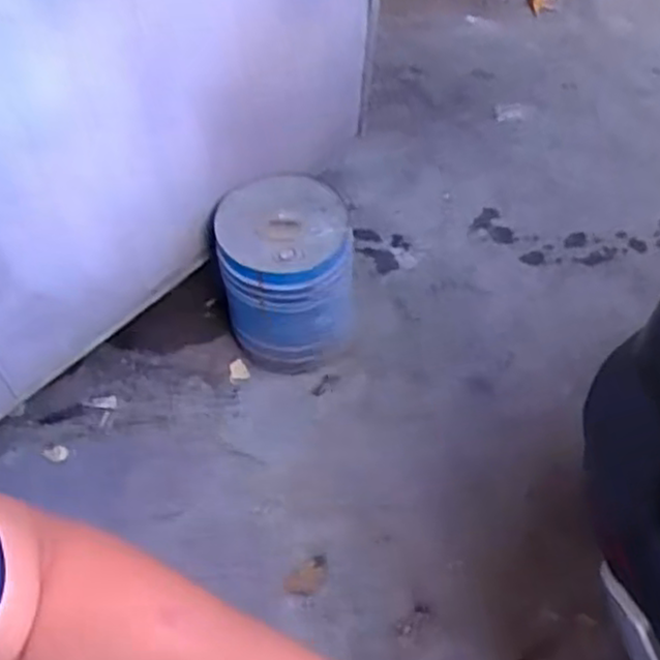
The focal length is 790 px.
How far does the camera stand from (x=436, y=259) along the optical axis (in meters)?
1.866

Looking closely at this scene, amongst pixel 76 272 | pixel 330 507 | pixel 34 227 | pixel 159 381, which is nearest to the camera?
pixel 34 227

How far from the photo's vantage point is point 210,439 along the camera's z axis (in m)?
1.658

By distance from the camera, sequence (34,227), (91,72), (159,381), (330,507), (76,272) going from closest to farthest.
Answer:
1. (91,72)
2. (34,227)
3. (76,272)
4. (330,507)
5. (159,381)

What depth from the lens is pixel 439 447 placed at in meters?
1.622

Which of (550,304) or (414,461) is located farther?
(550,304)

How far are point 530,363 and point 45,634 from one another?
56.75 inches

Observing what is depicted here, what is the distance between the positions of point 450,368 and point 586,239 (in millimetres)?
515

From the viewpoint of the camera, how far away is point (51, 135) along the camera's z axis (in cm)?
115.1

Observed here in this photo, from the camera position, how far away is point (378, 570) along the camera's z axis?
146.2 cm

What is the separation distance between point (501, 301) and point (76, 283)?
907 mm

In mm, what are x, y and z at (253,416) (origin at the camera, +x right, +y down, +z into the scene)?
(-162, 185, 1691)

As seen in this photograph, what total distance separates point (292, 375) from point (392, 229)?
19.27 inches

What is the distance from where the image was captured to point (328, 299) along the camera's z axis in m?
1.513

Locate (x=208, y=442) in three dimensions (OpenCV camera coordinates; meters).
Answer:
(-0.254, 0.235, 1.654)

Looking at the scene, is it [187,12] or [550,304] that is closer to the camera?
[187,12]

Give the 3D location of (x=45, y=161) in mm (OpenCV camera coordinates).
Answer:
(-415, -245, 1173)

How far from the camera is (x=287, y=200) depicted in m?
1.517

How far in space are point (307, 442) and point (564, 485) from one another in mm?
523

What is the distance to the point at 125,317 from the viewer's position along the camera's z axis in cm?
153.7

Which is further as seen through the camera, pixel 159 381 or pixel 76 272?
pixel 159 381

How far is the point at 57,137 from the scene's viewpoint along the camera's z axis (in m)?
1.161

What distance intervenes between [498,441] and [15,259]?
0.959 metres
